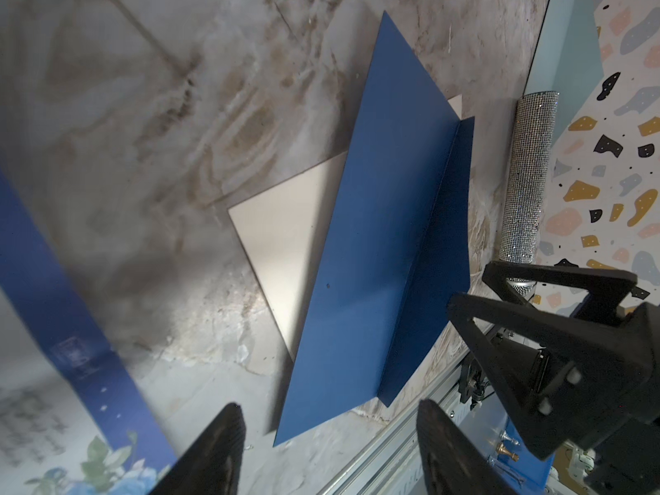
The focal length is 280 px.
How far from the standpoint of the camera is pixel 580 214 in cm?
56.9

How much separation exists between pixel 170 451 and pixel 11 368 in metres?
0.067

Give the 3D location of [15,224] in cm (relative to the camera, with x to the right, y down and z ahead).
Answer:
(-8.7, -0.6, 7.8)

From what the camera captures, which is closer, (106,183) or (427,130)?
(106,183)

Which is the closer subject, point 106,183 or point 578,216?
point 106,183

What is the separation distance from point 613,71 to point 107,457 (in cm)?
81.2

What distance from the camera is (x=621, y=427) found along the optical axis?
0.121 m

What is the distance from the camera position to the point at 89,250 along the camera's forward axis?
9.0 centimetres

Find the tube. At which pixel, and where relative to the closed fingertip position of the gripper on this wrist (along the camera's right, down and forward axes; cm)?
[530,171], offset (23.7, -13.7, 23.7)

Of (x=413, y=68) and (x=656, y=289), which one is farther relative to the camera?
(x=656, y=289)

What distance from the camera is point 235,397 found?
0.138m

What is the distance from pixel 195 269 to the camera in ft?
0.374

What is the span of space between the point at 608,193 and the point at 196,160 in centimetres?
73.3

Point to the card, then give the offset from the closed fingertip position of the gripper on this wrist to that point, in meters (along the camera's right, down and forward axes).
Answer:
[5,385], offset (-0.097, -0.016, -0.012)

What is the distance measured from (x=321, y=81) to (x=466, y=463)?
0.150m

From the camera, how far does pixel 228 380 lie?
0.437 feet

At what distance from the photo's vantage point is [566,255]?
59.6 cm

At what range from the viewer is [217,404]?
13.1 centimetres

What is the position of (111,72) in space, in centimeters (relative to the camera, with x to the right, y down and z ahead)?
(-6.7, -5.0, 8.7)
